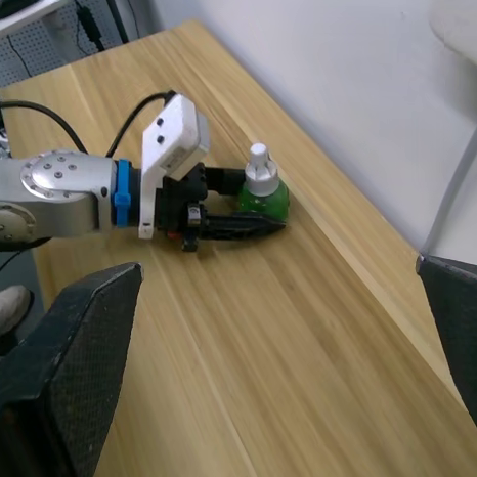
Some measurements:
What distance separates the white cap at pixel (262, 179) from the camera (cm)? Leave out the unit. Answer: 34.6
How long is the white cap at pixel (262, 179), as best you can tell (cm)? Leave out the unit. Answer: 4.5
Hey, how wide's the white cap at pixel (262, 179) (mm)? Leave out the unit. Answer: 28
